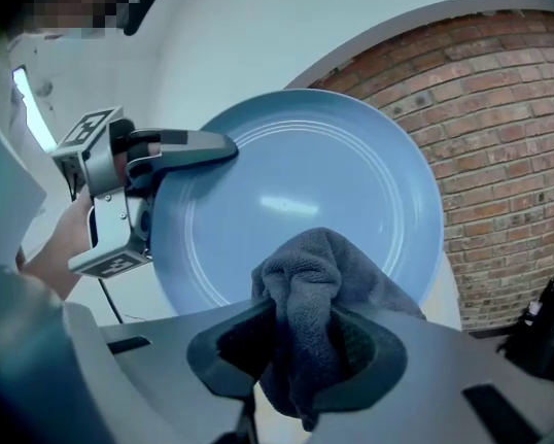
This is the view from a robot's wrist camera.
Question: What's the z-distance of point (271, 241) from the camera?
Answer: 0.151 m.

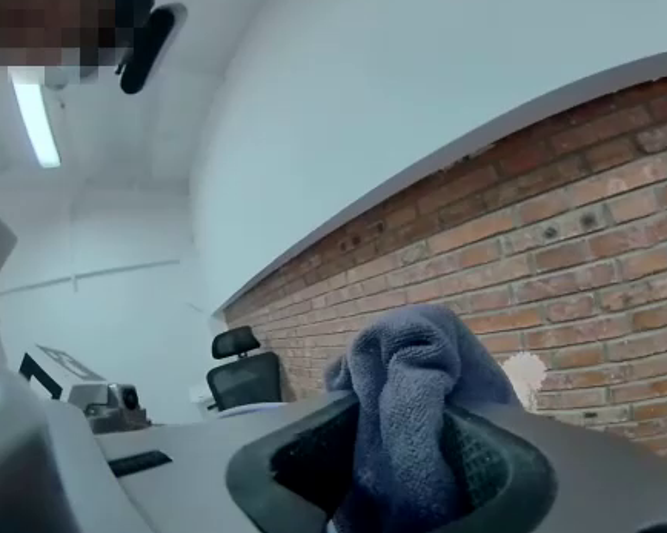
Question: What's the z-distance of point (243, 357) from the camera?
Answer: 1.689 m.

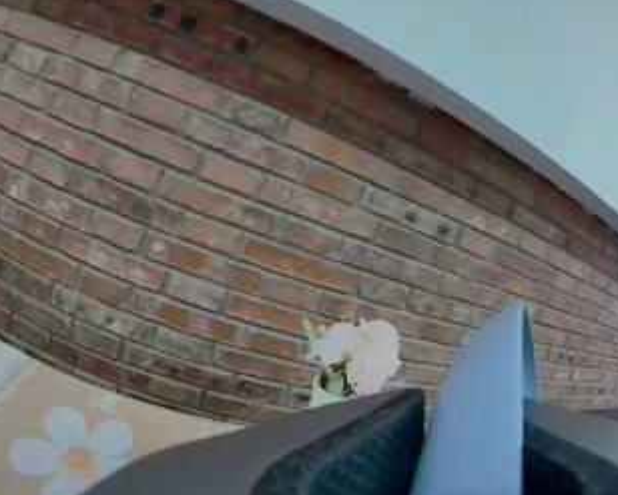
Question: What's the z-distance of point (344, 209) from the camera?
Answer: 0.633 m.

